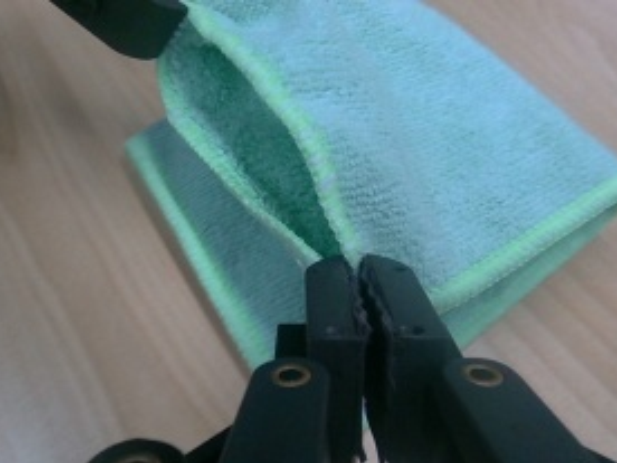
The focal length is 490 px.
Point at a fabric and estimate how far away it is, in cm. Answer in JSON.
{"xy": [356, 139], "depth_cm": 11.2}
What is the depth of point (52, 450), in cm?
13.7
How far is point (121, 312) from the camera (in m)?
0.156
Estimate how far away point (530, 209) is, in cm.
12.4
